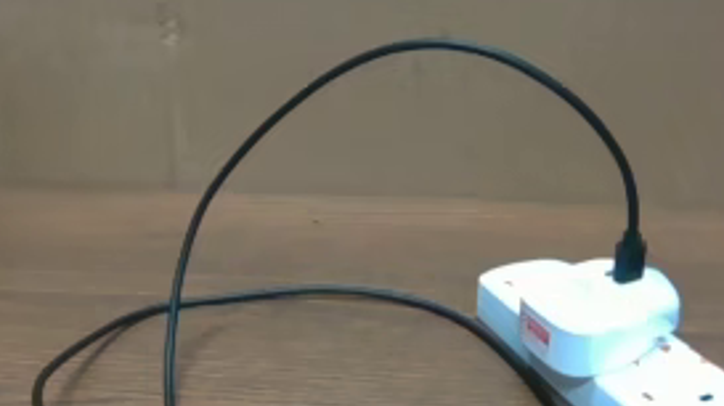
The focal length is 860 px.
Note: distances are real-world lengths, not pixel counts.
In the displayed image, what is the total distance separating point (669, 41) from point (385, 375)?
0.312 meters

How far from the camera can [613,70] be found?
0.597m

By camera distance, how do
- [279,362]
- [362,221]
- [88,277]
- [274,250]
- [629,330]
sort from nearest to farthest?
1. [629,330]
2. [279,362]
3. [88,277]
4. [274,250]
5. [362,221]

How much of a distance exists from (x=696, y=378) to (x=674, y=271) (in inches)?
6.11

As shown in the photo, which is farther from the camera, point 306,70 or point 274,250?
point 306,70

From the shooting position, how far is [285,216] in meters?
0.603

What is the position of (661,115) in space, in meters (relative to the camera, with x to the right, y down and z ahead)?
(0.204, -0.060, 0.608)

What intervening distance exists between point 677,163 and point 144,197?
0.383 metres

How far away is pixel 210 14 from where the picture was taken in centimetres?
59.8

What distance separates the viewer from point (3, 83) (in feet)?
2.054

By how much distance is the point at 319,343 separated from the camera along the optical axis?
0.459 metres

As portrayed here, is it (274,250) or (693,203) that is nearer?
(274,250)

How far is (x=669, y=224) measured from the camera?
603 mm

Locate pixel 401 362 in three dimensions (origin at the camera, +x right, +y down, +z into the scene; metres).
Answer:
(0.020, 0.082, 0.445)

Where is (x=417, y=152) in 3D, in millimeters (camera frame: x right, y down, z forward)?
(39, -36, 629)

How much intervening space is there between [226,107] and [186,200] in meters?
0.074

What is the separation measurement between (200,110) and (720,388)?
1.292 feet

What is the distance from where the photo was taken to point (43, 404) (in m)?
0.394

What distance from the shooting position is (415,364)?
443 mm

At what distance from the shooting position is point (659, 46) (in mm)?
589

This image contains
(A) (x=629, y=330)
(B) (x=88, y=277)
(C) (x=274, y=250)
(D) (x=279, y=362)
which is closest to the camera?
(A) (x=629, y=330)

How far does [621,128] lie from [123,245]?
35.0cm

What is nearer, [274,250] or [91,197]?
[274,250]
